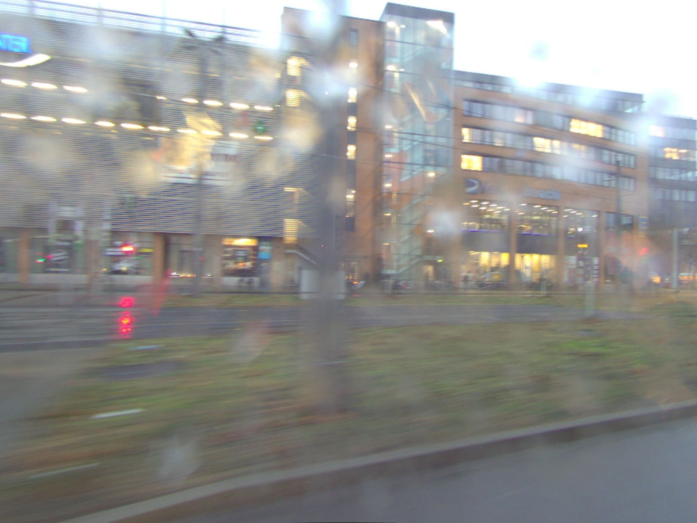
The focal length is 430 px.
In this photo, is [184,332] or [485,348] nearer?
[485,348]

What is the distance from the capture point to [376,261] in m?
49.0

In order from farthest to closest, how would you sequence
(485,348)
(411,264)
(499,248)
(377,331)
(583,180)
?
(583,180) > (499,248) > (411,264) > (377,331) > (485,348)

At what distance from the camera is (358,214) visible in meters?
48.8

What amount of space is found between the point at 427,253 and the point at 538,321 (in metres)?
34.6

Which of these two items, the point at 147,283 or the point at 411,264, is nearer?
the point at 147,283

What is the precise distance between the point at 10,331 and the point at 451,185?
47.7 metres

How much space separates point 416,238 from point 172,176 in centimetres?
2584

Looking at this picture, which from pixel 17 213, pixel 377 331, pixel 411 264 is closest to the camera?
pixel 377 331

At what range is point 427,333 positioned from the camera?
9.77 metres

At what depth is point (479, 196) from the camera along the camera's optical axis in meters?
52.7

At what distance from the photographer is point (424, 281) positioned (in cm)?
4508

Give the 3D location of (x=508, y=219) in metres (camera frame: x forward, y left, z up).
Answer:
(53.43, -19.90, 5.01)

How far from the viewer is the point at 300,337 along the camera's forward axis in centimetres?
891

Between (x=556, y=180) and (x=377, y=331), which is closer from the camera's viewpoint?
(x=377, y=331)

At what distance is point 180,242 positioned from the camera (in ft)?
137

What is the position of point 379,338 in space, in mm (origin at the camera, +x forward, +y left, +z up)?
(8962, -652, -1540)

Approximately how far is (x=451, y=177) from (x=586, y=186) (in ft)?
68.2

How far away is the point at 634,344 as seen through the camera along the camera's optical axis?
27.2 feet

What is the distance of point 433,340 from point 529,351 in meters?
1.95

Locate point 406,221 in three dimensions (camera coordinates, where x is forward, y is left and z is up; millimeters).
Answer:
(48370, -6499, 4361)

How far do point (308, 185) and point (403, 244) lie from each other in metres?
12.9

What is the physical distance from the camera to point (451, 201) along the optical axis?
51.3 meters
